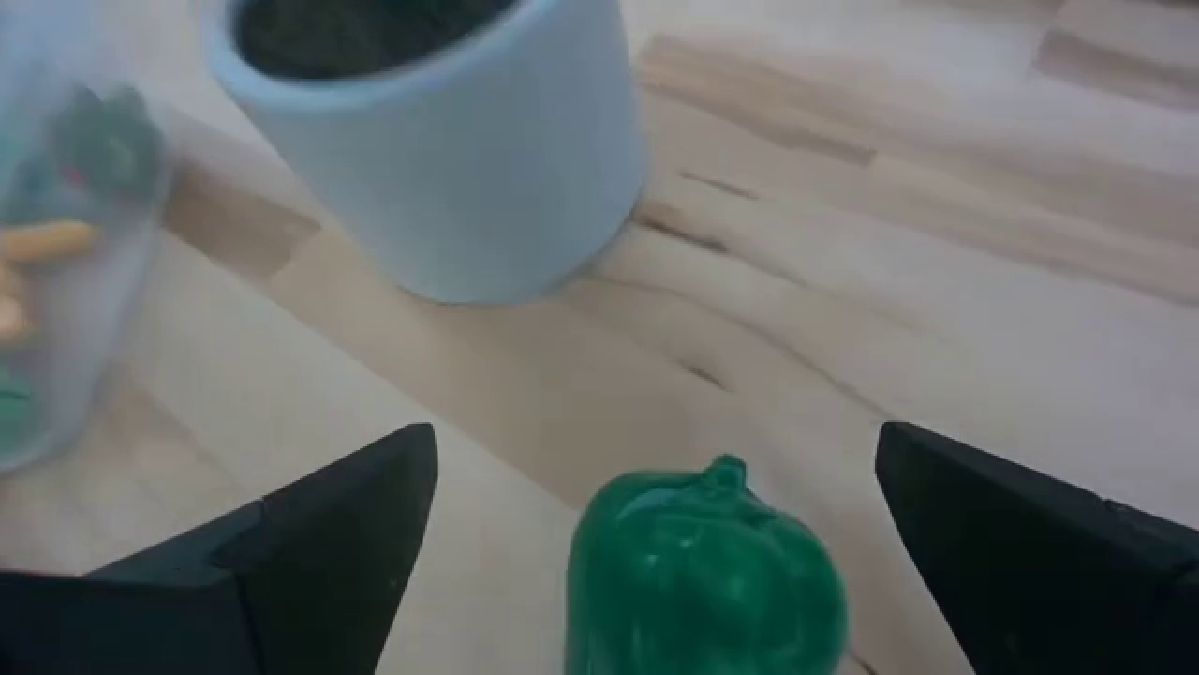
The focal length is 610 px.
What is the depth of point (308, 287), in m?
0.194
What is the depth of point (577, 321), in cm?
17.0
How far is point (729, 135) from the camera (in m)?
0.192
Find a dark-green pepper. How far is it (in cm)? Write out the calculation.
Pixel: (703, 572)
Opposite edges: (568, 564), (832, 564)
Size in pixels = 832 - 568 = 264 px
Physical size ≈ 4.4 cm
Depth = focal length * physical size / size in pixels = 610 * 4.4 / 264 = 10.2 cm
